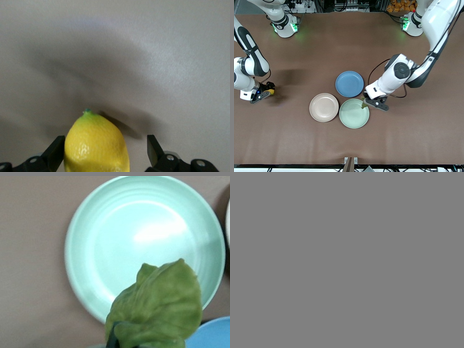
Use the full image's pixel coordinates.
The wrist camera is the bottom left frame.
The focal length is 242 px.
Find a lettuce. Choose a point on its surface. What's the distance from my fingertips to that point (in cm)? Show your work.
Where the fingertips would meet: pixel (125, 343), depth ≈ 16.4 cm
Lettuce: pixel (159, 306), depth ≈ 13.7 cm
Ahead = object depth - fingertip depth = 13.7 - 16.4 = -2.7 cm
Right of the fingertips ≈ 2.1 cm
Down from the fingertips ≈ -3.2 cm
Total distance = sqrt(ahead^2 + right^2 + down^2) = sqrt((-2.7)^2 + 2.1^2 + (-3.2)^2) = 4.7 cm
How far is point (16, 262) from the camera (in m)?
0.293
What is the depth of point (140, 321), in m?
0.137
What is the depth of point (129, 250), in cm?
31.6
